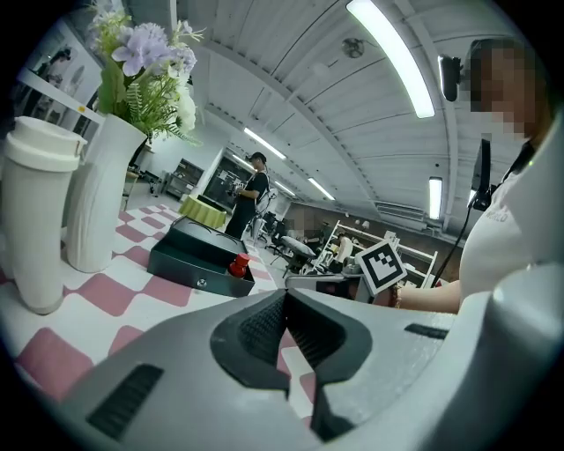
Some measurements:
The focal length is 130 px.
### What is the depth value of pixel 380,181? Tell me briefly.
From the lens, pixel 380,181 is about 2.66 m away.

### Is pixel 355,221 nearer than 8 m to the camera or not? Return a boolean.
true

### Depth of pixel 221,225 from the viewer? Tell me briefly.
The picture puts pixel 221,225 at a depth of 1.85 m.

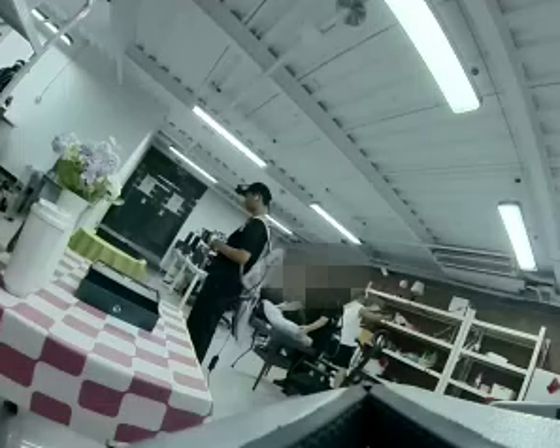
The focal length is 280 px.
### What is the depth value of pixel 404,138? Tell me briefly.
From the lens, pixel 404,138 is about 2.59 m away.

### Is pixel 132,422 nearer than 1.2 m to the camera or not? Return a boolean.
true

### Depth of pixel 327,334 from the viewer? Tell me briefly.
The picture puts pixel 327,334 at a depth of 3.08 m.

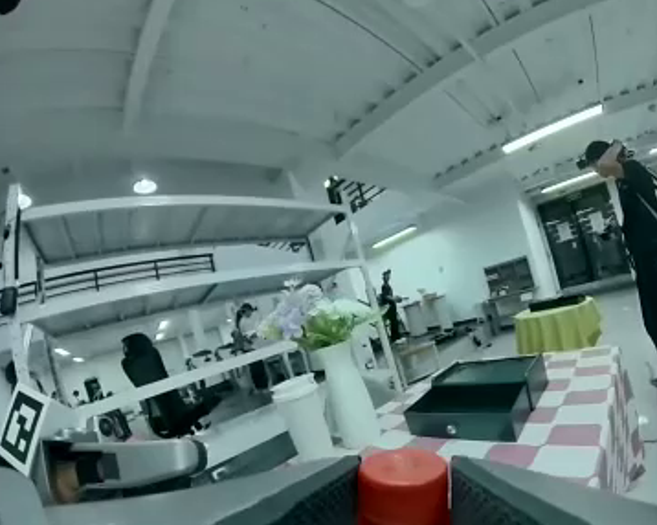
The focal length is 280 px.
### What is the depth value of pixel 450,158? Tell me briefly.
From the lens, pixel 450,158 is about 3.85 m away.

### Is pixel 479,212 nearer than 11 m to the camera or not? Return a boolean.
true

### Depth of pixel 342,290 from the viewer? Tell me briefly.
The picture puts pixel 342,290 at a depth of 2.18 m.

